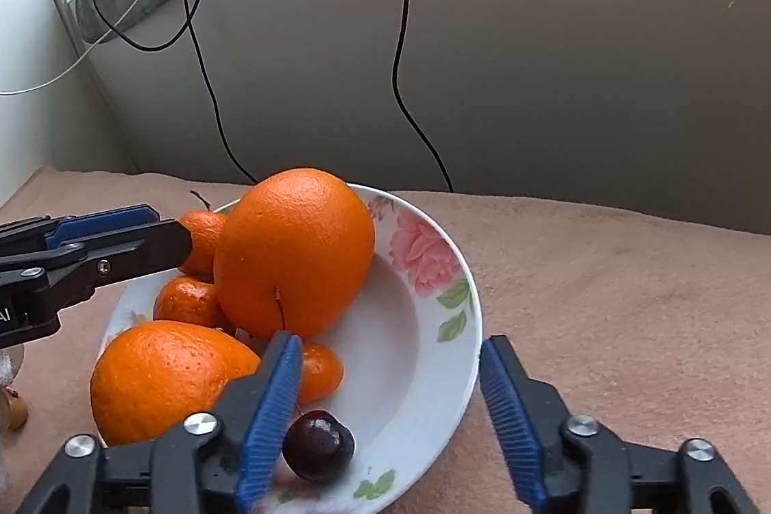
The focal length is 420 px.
**Can you confirm whether the big orange seen at (297, 244) is narrower than 10 cm? Format: JSON**
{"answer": true}

**vertically in the picture, does the big orange seen at (297, 244) go down or up to reach the plate seen at (408, 340)? Format: JSON**
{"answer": "down"}

